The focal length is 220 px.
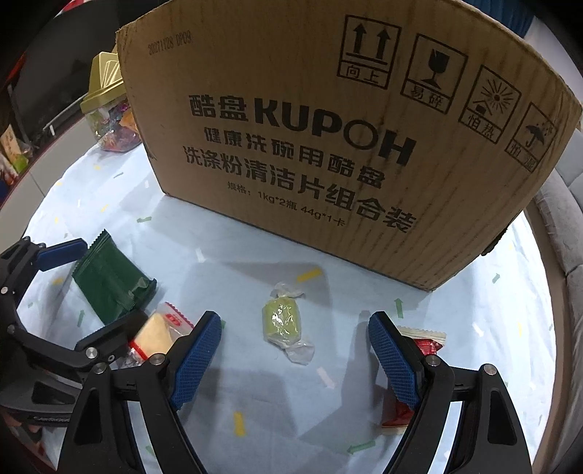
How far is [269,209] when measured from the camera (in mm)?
132

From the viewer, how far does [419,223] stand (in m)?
0.09

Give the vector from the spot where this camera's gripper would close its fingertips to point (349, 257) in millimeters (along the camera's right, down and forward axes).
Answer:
(34, -32, 10)

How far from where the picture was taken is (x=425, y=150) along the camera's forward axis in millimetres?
65

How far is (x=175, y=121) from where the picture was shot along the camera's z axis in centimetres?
9.7

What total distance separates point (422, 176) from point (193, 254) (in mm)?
143

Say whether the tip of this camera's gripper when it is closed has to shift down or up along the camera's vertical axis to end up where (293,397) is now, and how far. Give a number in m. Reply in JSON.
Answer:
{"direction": "down", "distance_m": 0.041}

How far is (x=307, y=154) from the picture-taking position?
9.0 centimetres

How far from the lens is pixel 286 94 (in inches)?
2.74

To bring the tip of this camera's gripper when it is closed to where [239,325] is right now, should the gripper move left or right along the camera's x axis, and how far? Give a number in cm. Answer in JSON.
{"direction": "left", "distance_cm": 3.3}

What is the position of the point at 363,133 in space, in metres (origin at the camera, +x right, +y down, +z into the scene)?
(0.025, -0.043, 0.072)

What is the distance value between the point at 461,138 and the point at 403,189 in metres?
0.03

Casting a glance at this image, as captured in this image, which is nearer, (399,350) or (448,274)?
(399,350)

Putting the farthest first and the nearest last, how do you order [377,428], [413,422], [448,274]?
[448,274] > [377,428] > [413,422]

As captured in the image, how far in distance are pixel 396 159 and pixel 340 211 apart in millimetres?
42

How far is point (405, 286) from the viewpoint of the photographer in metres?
0.14

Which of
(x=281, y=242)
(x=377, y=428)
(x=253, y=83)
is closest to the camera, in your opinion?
(x=253, y=83)

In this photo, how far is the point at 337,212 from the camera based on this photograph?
0.366 ft

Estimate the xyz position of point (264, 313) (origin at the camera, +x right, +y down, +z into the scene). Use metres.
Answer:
(-0.017, 0.036, 0.124)

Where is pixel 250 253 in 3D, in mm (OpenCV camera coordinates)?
(-29, 2, 147)

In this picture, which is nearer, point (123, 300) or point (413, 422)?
point (413, 422)

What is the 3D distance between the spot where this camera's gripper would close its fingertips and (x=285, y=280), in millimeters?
21

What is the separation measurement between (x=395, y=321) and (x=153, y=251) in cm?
17.4

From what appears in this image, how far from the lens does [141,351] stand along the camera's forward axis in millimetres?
97

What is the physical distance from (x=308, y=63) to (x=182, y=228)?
0.465 feet

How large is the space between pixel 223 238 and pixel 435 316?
15.7 cm

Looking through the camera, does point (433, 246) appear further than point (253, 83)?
Yes
